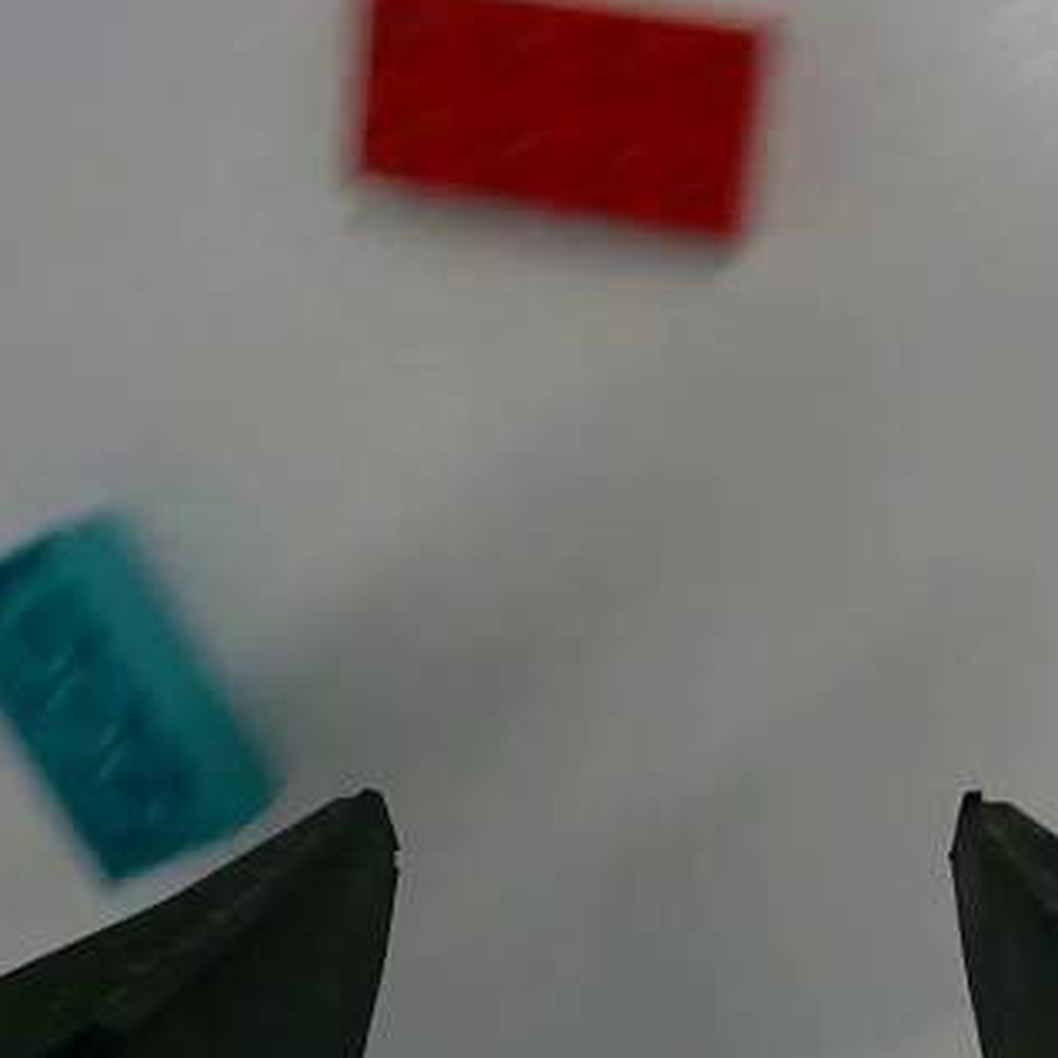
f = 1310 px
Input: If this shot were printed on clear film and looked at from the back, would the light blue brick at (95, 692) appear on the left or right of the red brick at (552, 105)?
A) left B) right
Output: B)
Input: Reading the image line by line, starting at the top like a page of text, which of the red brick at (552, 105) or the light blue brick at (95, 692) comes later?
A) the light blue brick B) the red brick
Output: A)
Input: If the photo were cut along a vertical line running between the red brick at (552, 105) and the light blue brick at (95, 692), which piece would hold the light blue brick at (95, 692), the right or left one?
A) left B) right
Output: A)
